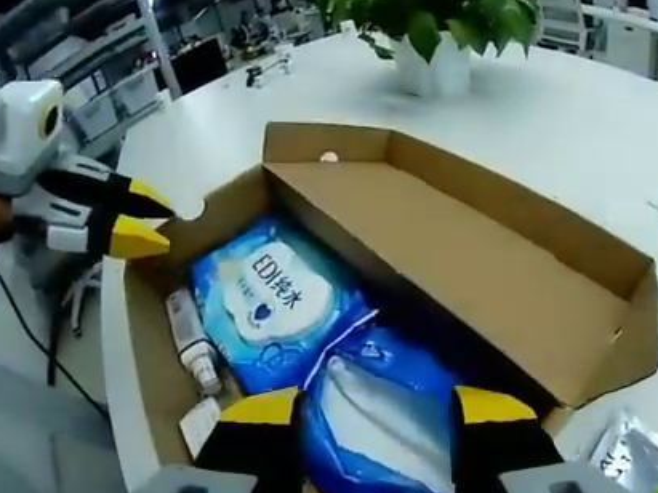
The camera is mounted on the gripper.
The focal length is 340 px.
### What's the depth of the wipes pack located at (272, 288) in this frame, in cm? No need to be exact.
25 centimetres

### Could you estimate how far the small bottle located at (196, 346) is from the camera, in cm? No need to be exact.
24 centimetres

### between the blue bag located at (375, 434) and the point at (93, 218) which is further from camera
the point at (93, 218)

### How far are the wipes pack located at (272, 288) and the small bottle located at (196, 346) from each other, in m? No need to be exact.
0.08 metres

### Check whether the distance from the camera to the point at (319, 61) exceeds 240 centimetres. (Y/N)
N

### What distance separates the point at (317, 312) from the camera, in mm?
218 millimetres

